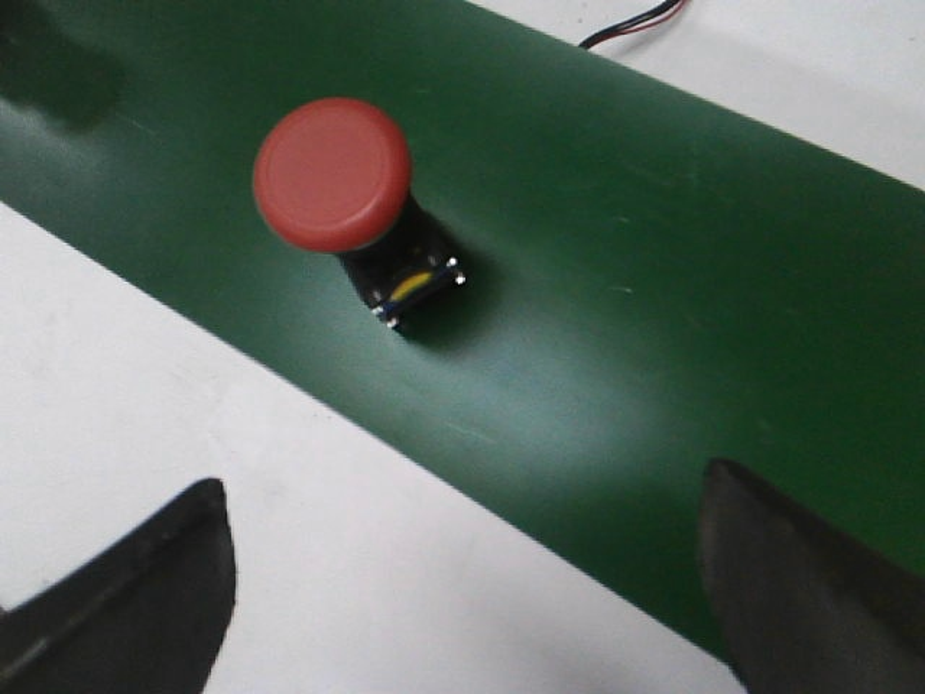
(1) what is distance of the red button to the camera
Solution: 159 millimeters.
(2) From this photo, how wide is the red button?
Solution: 36 millimeters.
